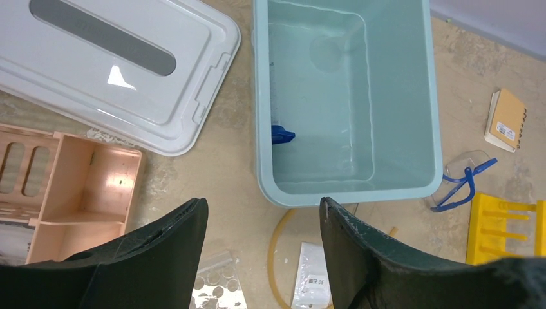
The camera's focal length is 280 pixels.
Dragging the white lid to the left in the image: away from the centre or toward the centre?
Away from the centre.
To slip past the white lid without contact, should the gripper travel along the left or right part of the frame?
Right.
